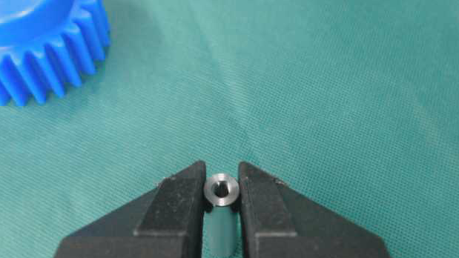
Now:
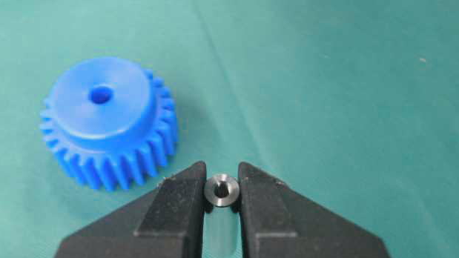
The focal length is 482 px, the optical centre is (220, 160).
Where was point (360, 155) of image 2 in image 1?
[339, 52]
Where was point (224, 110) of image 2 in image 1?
[168, 6]
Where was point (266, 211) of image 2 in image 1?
on the gripper
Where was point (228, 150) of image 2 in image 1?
[173, 52]
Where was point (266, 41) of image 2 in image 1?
out of view
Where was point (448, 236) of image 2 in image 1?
[451, 141]
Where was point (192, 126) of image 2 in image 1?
[128, 25]
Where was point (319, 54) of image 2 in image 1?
out of view
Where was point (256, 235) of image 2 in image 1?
on the gripper
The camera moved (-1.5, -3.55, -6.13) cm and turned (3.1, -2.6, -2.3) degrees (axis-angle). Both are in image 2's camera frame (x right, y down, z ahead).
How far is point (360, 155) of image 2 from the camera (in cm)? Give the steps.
Same point in image 1: (339, 52)
Lens distortion: small
Corrected for the turn = (339, 52) rotated by (-3.1, 2.6, 2.3) degrees = (365, 83)
Shift in y = 83 - 155 = -72 px
Pixels from centre = 83 - 160 = -77 px
Depth = (focal length · move down - pixels from centre · move ahead) / shift = (482 · (-3.55) - (-77) · (-6.13)) / (-72) = (-1711.1 - 472.01) / (-72) = -2183.11 / (-72) = 30.3 cm
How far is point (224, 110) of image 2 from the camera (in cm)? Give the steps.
Same point in image 1: (168, 6)
Lens distortion: small
Corrected for the turn = (168, 6) rotated by (-3.1, 2.6, 2.3) degrees = (196, 33)
Shift in y = 33 - 110 = -77 px
Pixels from centre = 33 - 160 = -127 px
Depth = (focal length · move down - pixels from centre · move ahead) / shift = (482 · (-3.55) - (-127) · (-6.13)) / (-77) = (-1711.1 - 778.51) / (-77) = -2489.61 / (-77) = 32.3 cm
